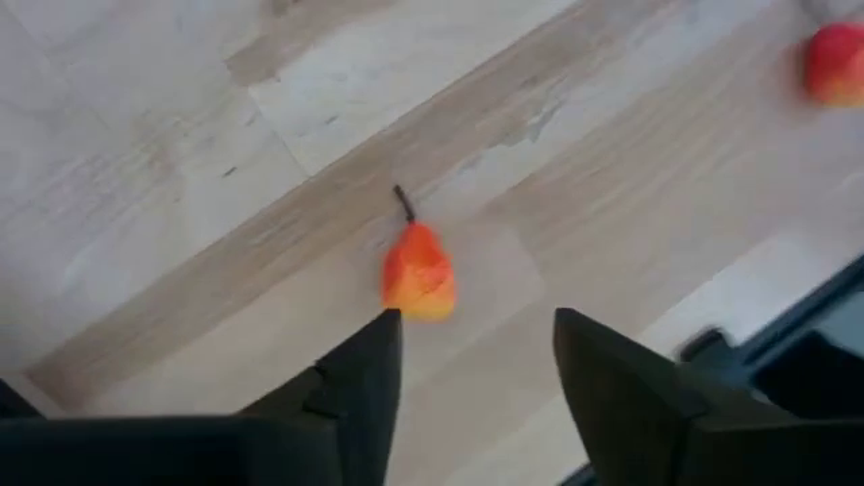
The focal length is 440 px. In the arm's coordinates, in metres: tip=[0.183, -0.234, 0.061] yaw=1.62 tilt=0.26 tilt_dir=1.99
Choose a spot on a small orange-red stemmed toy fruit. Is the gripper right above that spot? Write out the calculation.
Small orange-red stemmed toy fruit: pixel (419, 289)
Spot straight below the gripper: (426, 262)
Error right in the image ≈ -0.003 m
Error up in the image ≈ -0.009 m
Image right, in the arm's axes = (cos(yaw), sin(yaw)) = (cos(1.62), sin(1.62)) = (-0.049, 0.999)
Image up, in the arm's axes = (-sin(yaw), cos(yaw)) = (-0.999, -0.049)
Move = error right × image right + error up × image up = -0.003 × (-0.049, 0.999) + (-0.009) × (-0.999, -0.049) = (0.009, -0.003) m
Goal = tip + move = (0.183, -0.234) + (0.009, -0.003) = (0.192, -0.237) m
Distance to move = √(0.009² + (-0.003)²) = 0.009 m
Lined up (within 0.02 m)? 0.009 < 0.02, so yes
